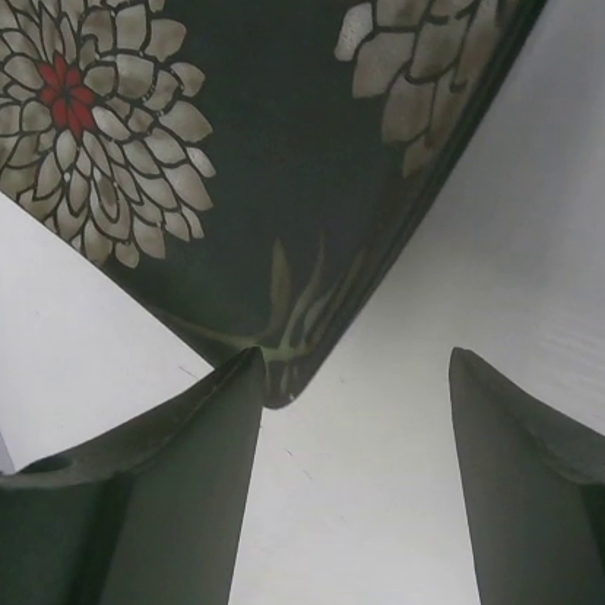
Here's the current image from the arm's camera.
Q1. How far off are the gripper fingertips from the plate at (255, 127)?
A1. 7.8 centimeters

